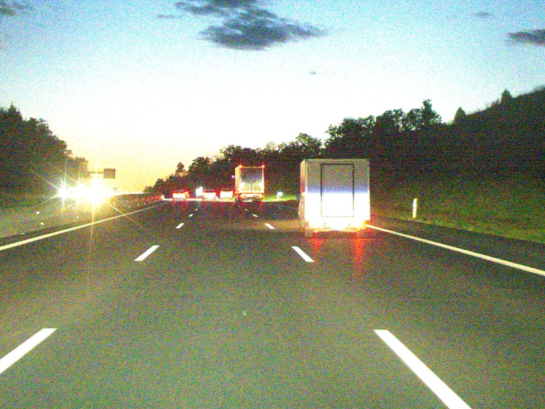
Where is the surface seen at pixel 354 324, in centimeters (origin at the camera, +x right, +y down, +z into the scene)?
(91, 133, 1326)

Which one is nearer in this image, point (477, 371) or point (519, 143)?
point (477, 371)

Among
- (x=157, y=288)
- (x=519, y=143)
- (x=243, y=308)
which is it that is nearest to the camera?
(x=243, y=308)

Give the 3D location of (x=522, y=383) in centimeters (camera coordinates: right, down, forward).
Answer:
(195, 138, 931)

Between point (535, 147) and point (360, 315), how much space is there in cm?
6171

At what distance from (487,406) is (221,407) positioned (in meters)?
1.88

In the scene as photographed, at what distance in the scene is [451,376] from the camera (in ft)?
32.0

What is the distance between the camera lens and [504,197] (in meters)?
59.7

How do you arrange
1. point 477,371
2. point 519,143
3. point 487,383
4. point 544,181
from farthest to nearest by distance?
point 519,143
point 544,181
point 477,371
point 487,383

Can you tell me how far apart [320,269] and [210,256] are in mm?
4302

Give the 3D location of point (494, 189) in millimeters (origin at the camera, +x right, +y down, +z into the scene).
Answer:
(11766, -786, 63307)

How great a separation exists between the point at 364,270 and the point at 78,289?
6115 mm

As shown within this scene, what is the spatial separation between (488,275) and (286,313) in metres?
6.80

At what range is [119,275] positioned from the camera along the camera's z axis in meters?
20.0

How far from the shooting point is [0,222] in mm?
33667

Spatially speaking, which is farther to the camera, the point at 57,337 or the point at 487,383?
the point at 57,337

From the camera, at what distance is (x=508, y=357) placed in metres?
10.8

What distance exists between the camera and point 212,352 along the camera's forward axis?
10935 millimetres

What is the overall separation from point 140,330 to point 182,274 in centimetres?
766

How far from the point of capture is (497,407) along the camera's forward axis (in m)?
8.37

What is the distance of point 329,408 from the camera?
835 centimetres

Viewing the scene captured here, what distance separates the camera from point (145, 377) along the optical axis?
9.58 m

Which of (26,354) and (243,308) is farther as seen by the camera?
(243,308)
